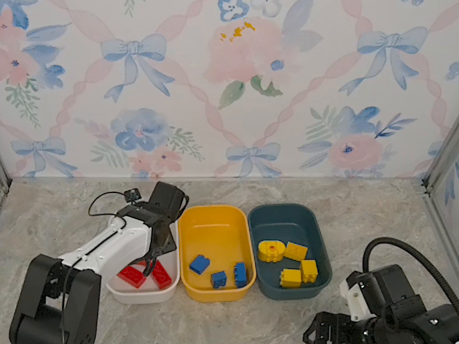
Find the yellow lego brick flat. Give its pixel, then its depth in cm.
(298, 252), 105.9 cm
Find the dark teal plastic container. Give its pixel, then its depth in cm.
(300, 224), 110.9 cm
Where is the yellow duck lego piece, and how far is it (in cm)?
(269, 250), 104.5 cm
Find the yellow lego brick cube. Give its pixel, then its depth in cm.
(289, 277), 101.0 cm
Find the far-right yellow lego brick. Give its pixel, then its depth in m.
(309, 267), 1.020 m
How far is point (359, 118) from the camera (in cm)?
112.4
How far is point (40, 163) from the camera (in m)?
1.228
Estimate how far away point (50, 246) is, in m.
1.093
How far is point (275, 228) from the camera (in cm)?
112.6
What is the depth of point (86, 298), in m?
0.540
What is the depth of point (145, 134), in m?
1.156
